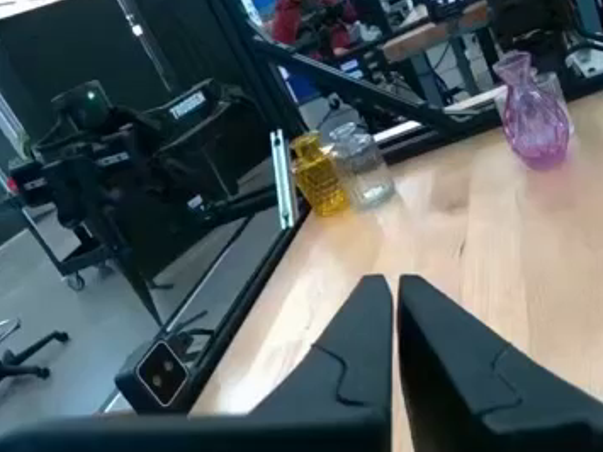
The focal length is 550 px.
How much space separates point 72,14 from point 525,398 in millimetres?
3565

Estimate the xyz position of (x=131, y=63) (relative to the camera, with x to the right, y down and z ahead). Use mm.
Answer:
(-1002, -963, 3315)

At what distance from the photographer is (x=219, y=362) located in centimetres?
51.5

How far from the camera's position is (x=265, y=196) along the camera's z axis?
2.940 ft

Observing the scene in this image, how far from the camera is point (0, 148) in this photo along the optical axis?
4.074 m

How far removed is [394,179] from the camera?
28.13 inches

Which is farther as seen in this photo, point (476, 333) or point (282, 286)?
point (282, 286)

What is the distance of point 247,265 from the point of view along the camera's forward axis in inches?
27.60

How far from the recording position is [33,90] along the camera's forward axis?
9.831ft

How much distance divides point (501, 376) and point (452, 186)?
564 millimetres

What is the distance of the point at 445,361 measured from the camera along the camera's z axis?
0.074 m

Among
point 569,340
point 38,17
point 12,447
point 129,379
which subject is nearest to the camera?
point 12,447

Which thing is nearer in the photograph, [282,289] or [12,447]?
[12,447]

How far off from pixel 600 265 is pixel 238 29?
60.6 cm

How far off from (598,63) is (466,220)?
12.43 inches

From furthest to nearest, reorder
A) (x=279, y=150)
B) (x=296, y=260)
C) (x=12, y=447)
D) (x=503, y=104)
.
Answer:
(x=279, y=150)
(x=296, y=260)
(x=503, y=104)
(x=12, y=447)

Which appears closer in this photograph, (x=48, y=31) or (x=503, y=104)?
(x=503, y=104)

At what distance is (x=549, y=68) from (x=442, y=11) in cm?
19.4

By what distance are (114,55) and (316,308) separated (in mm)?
3144

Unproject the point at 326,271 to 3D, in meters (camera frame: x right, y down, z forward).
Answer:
(0.027, 0.046, 0.575)

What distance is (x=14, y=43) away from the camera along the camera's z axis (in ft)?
9.750

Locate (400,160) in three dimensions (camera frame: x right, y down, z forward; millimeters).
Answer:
(139, -92, 770)

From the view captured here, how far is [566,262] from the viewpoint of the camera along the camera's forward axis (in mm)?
389
